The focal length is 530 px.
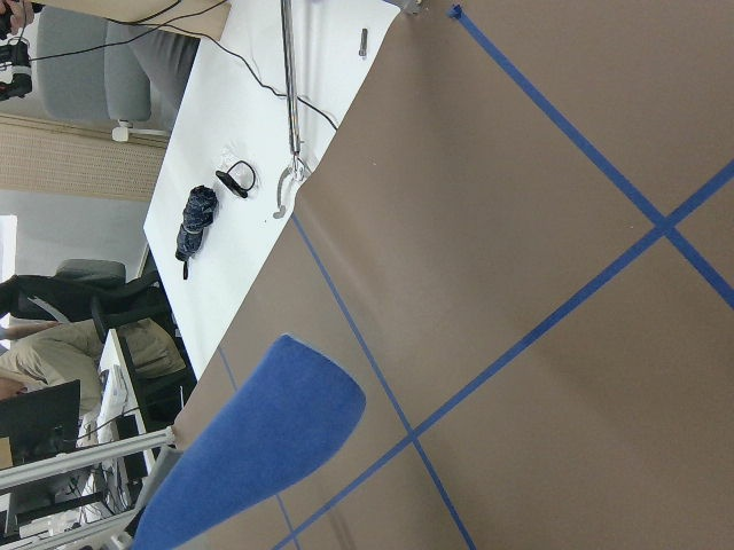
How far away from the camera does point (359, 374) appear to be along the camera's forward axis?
765 mm

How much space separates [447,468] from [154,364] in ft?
7.187

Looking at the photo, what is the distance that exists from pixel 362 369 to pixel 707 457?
0.435m

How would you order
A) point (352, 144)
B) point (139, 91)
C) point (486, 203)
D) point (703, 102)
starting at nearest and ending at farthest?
1. point (703, 102)
2. point (486, 203)
3. point (352, 144)
4. point (139, 91)

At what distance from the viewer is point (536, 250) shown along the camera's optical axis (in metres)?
0.534

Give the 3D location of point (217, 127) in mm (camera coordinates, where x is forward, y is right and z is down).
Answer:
(1271, -362, -349)

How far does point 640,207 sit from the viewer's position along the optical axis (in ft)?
1.495

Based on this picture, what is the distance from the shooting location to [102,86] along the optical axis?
2.281 metres

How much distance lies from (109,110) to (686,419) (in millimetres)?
2489

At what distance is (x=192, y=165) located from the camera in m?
1.395

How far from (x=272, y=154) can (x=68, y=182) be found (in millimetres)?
2028

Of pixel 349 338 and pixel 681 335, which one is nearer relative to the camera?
pixel 681 335

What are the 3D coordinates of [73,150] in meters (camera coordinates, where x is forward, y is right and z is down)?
(2.505, -1.393, -0.581)

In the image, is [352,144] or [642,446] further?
[352,144]

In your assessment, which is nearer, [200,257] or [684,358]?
[684,358]

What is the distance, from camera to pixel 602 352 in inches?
19.32

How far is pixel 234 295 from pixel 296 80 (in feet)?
1.724

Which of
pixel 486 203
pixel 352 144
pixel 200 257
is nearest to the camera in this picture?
pixel 486 203

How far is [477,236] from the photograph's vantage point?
1.931ft

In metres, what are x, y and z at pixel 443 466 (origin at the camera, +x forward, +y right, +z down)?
(0.655, 0.092, 0.239)

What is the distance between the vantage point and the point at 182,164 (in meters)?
1.440

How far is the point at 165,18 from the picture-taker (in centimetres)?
112.7

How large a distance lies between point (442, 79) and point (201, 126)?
2.946 feet
